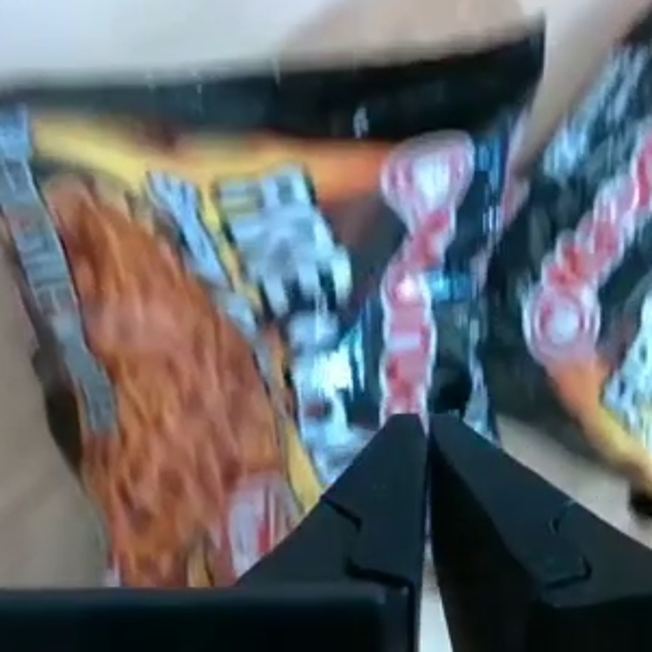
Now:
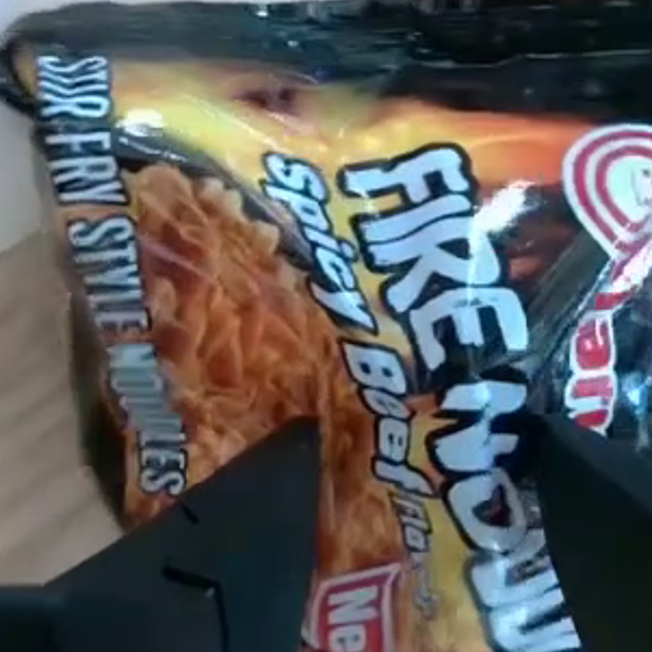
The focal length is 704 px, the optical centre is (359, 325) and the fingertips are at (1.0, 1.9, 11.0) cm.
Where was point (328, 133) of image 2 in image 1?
[200, 159]
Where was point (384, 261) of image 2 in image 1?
[243, 242]
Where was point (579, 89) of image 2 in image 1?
[394, 120]
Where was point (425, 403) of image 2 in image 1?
[276, 340]
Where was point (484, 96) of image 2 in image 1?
[320, 129]
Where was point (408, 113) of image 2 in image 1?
[261, 143]
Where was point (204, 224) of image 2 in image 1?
[109, 226]
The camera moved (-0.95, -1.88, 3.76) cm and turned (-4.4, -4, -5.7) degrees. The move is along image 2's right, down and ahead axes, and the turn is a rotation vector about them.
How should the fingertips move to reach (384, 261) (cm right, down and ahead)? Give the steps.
In image 1: (243, 242)
Lens distortion: small
With the camera's turn undone = (243, 242) rotated by (4.4, 4, 5.7) degrees = (303, 179)
Shift in y = 179 - 261 = -82 px
Pixels from centre = 179 - 325 = -146 px
Depth = (focal length * move down - pixels from centre * move ahead) / shift = (704 * (-1.88) - (-146) * 3.76) / (-82) = (-1323.52 - (-548.96)) / (-82) = -774.56 / (-82) = 9.4 cm
Right of the camera = (x - centre x) * depth / focal length = (384 - 359) * 9.4 / 704 = 0.3 cm
Down from the camera = (y - centre y) * depth / focal length = (261 - 325) * 9.4 / 704 = -0.9 cm
Offset = (right, down, depth) - fingertips = (0.3, -0.9, 9.4) - (1.0, 1.9, 11.0) = (-0.7, -2.8, -1.6) cm
Between the fingers? no
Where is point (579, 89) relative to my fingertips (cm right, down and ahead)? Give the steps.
In image 1: (394, 120)
Lens distortion: small
With the camera's turn undone = (394, 120) rotated by (4.4, 4, 5.7) degrees = (469, 65)
Shift in x = 469 - 579 = -110 px
Pixels from centre = 469 - 359 = 110 px
Depth = (focal length * move right - pixels from centre * move ahead) / shift = (704 * (-0.95) - 110 * 3.76) / (-110) = (-668.8 - 413.6) / (-110) = -1082.4 / (-110) = 9.8 cm
Right of the camera = (x - centre x) * depth / focal length = (579 - 359) * 9.8 / 704 = 3.1 cm
Down from the camera = (y - centre y) * depth / focal length = (89 - 325) * 9.8 / 704 = -3.3 cm
Offset = (right, down, depth) - fingertips = (3.1, -3.3, 9.8) - (1.0, 1.9, 11.0) = (2.1, -5.2, -1.2) cm
Between the fingers? no
